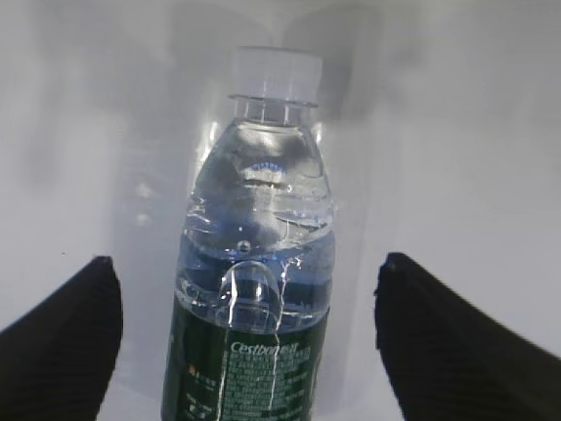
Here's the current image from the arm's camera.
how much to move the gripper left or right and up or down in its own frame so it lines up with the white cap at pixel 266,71 right 0.8 centimetres and up 3.6 centimetres
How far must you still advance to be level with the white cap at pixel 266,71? approx. 5.9 centimetres
